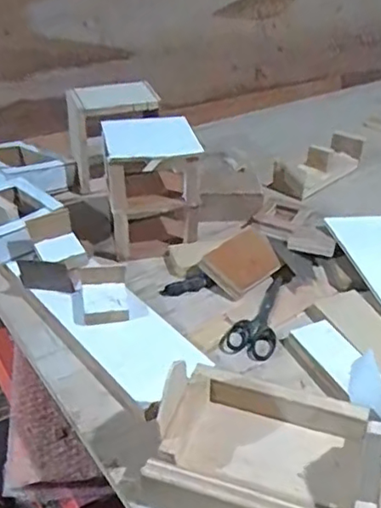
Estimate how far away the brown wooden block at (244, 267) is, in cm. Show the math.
Edges: (211, 279), (268, 239)
True size ≈ 9.1 cm
Size in pixels = √((268 − 211)² + (279 − 239)²) = 70 px
Focal length ≈ 570 px
Depth = focal length × true size ÷ size in pixels = 570 × 9.1 ÷ 70 = 74.1 cm
